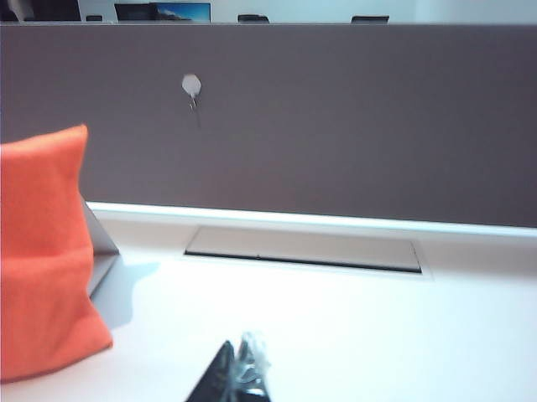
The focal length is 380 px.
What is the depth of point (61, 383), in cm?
39.3
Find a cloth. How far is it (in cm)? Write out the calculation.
Position in the image: (42, 260)
Opposite edges: (30, 138), (57, 370)
Size in pixels = sqrt((57 - 30)^2 + (370 - 138)^2) = 234 px
True size: about 24.7 cm
Distance from the camera = focal length * true size / size in pixels = 380 * 24.7 / 234 = 40.1 cm
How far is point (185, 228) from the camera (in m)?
0.693
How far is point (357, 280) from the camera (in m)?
0.551
